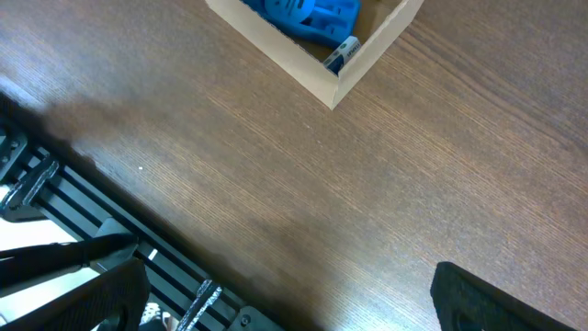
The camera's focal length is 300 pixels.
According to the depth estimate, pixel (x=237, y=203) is 33.3 centimetres from the camera.
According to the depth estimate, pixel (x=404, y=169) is 32.1 centimetres from the camera.
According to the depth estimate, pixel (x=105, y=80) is 35.8 centimetres from the camera.
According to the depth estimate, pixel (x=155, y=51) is 35.5 centimetres from the camera.
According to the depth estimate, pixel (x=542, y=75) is 31.6 centimetres from the camera.
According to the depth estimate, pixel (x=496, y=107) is 31.8 centimetres from the camera.
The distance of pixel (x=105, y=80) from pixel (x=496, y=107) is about 44.9 centimetres.
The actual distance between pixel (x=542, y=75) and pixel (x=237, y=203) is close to 35.7 centimetres.
